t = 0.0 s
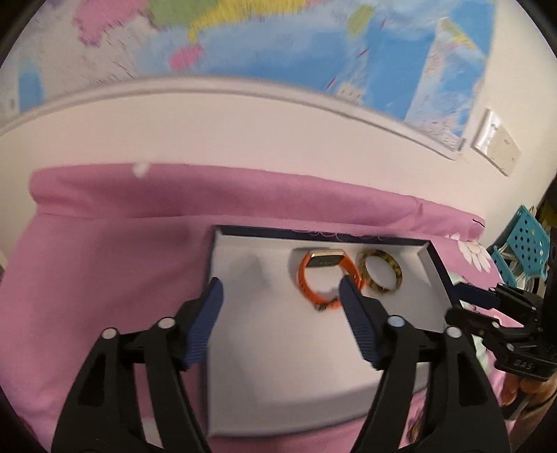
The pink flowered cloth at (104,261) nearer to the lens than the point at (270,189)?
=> Yes.
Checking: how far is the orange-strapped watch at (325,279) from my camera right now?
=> 218 millimeters.
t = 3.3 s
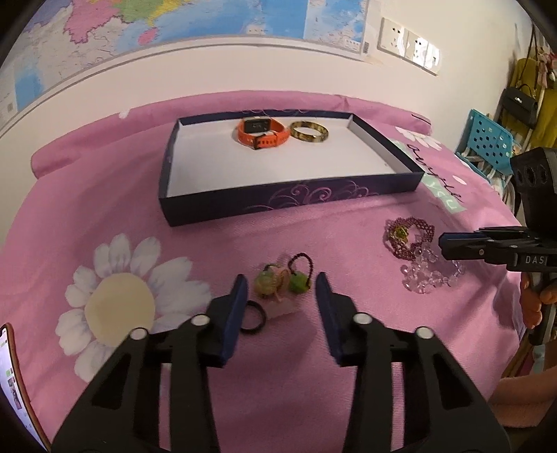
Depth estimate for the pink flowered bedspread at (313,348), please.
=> 115 millimeters.
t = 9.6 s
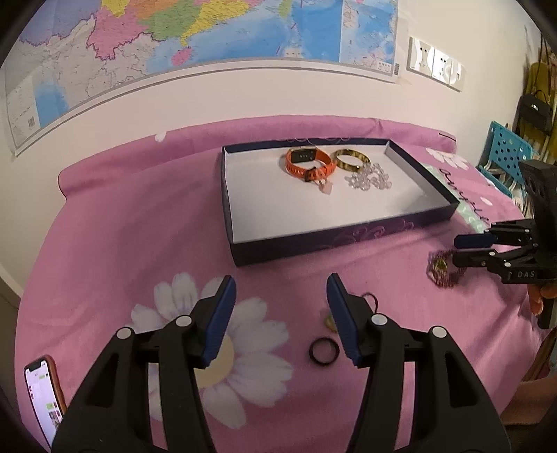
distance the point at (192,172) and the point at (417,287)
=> 309 millimeters.
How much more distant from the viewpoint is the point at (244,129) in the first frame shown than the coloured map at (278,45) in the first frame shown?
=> 67 millimeters.
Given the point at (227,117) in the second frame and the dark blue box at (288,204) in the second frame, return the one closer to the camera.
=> The dark blue box at (288,204) in the second frame.
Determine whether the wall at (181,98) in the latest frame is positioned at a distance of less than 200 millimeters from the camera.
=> No.
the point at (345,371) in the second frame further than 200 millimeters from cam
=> No.
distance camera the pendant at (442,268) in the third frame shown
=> 179 millimeters.
